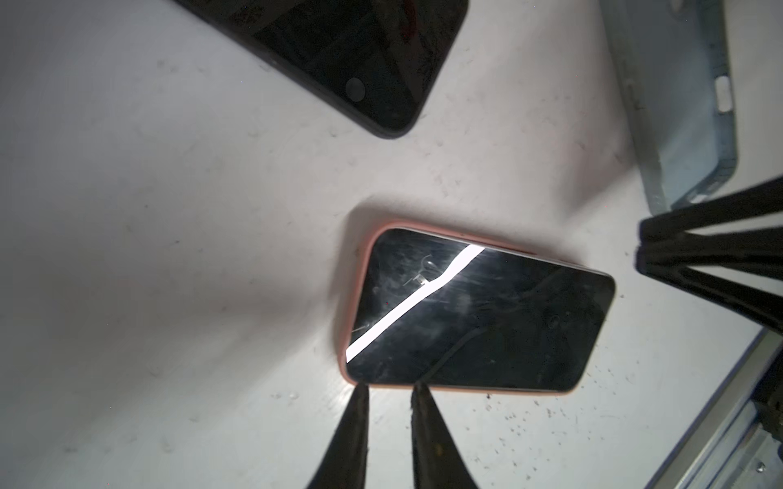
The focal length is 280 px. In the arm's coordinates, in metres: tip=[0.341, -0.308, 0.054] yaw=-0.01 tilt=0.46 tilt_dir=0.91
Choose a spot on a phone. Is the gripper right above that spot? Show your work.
Phone: at (474, 314)
Where the gripper would land: (366, 351)
Offset right in the image: about 0.056 m
Offset up in the image: about 0.010 m
Image right, in the arm's axes = (cos(yaw), sin(yaw)) = (cos(-0.01), sin(-0.01)) = (1.000, -0.010)
Image up, in the arm's axes = (-sin(yaw), cos(yaw)) = (0.010, 1.000)
Move = offset right * image right + offset up * image up = 0.056 * (1.000, -0.010) + 0.010 * (0.010, 1.000) = (0.056, 0.009) m
Goal = tip + move = (0.341, -0.308) + (0.056, 0.009) = (0.397, -0.299) m
Length of the move = sqrt(0.056^2 + 0.009^2) = 0.057 m
Lined up (within 0.02 m)? 0.057 >= 0.02, so no
